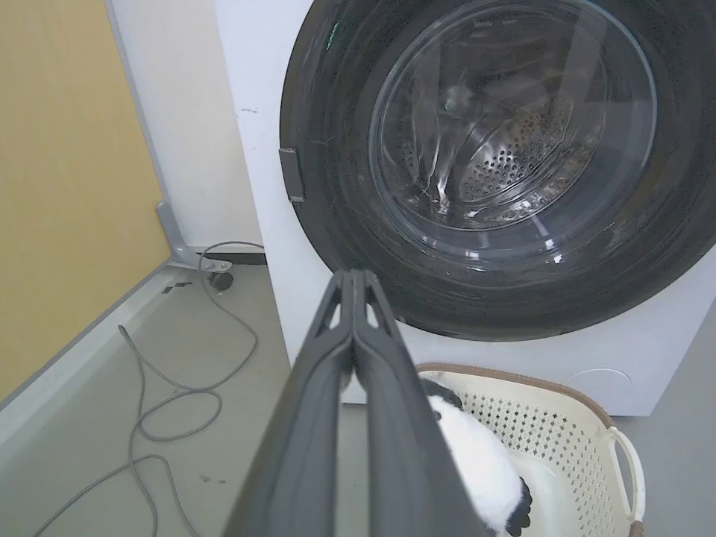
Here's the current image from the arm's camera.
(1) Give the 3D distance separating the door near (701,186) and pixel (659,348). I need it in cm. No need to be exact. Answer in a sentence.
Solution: As the crow flies, the door near (701,186) to pixel (659,348) is 27 centimeters.
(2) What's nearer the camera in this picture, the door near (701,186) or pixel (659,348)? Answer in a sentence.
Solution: Of pixel (659,348) and the door near (701,186), the one nearer the lens is the door near (701,186).
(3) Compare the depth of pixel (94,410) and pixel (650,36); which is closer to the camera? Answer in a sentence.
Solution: Of pixel (94,410) and pixel (650,36), the lower depth value goes to pixel (650,36).
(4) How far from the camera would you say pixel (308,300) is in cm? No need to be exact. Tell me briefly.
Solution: The camera sees pixel (308,300) at a depth of 56 centimeters.
